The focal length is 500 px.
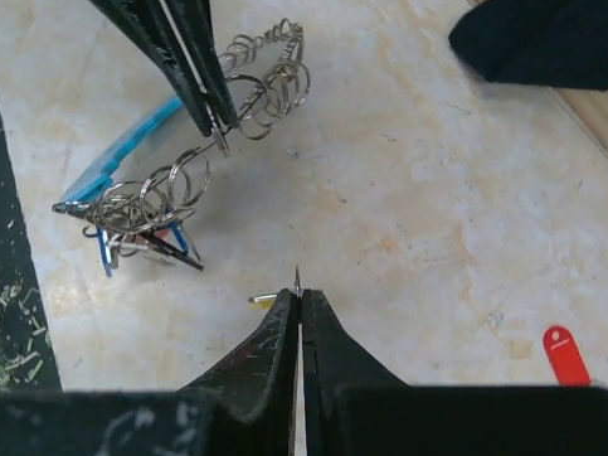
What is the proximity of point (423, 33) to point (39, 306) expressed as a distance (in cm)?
30.6

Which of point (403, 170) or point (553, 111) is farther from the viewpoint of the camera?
point (553, 111)

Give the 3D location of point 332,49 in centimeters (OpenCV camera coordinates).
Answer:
(2.0, -11.9, 33.1)

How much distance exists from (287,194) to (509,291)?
0.161m

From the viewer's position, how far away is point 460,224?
32.7 centimetres

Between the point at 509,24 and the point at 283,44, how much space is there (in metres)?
0.144

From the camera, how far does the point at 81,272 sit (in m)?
0.287

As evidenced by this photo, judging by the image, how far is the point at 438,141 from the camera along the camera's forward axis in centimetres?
33.3

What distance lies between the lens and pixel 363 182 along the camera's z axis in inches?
12.63

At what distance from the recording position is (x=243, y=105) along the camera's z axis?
315 millimetres

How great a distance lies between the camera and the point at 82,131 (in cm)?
29.9

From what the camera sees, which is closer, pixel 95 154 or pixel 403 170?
pixel 95 154

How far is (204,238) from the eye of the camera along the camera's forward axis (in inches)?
11.83

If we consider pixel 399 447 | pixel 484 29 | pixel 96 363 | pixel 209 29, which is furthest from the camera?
pixel 484 29

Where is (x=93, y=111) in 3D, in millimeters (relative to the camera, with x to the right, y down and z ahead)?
(-127, -71, 302)

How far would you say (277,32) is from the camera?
325 millimetres

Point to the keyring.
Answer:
(121,154)

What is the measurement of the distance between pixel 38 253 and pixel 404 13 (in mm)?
283
